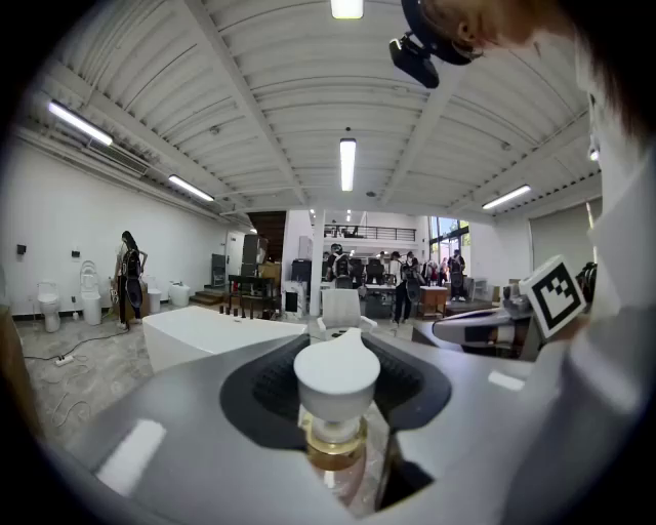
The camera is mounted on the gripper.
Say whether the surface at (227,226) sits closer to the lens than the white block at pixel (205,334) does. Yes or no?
No.
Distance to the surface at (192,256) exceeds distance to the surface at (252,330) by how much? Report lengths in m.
2.3 meters.
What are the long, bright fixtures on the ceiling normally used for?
They are used to light up the room.
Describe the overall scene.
A wide fisheye view shows a large white-walled room with a beamed ceiling and a pale grey floor. Toilets and a white tub stand on the left, and several people are gathered towards the back. Close to the camera are a grey surface and a white-topped object, with a black-and-white square marker on the right.
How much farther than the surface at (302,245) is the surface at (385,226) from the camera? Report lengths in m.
1.2 meters.
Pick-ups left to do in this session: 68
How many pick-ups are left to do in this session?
There are 68 pick-ups left to do.
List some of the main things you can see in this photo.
Toilets, a white tub, people, ceiling lights, a white chair, a black-and-white square marker
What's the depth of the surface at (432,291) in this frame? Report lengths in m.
3.1 meters.
